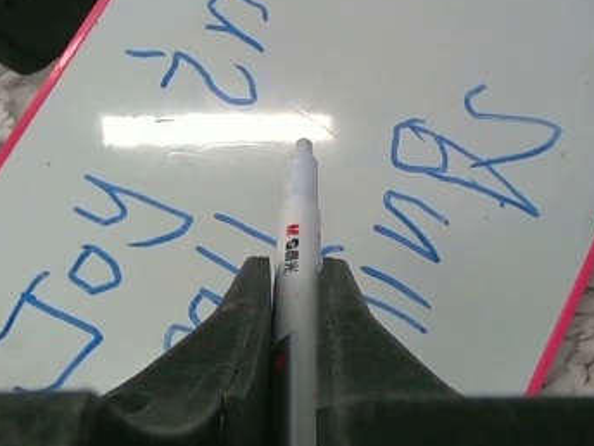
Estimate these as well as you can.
Does the photo show a white marker pen? (Y/N)
Y
